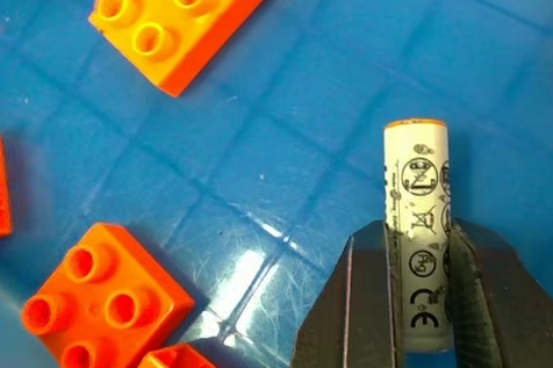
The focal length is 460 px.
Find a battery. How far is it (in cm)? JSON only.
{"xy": [416, 142], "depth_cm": 9.4}
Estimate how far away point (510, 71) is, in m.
0.113
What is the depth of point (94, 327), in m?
0.111
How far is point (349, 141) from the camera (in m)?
0.119
